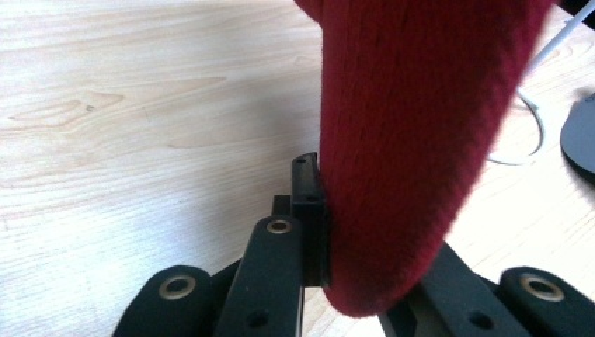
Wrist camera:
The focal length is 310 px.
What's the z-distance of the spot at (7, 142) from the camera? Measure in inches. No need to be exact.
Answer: Somewhere near 7 inches.
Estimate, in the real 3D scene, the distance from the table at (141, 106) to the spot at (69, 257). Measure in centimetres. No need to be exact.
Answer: Approximately 10 centimetres.
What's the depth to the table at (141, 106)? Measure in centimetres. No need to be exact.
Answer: Close to 20 centimetres.
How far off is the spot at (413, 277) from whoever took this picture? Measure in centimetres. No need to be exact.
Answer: About 6 centimetres.
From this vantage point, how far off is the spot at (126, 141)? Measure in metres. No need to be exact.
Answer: Estimated at 0.19 metres.
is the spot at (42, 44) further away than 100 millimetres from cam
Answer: Yes.
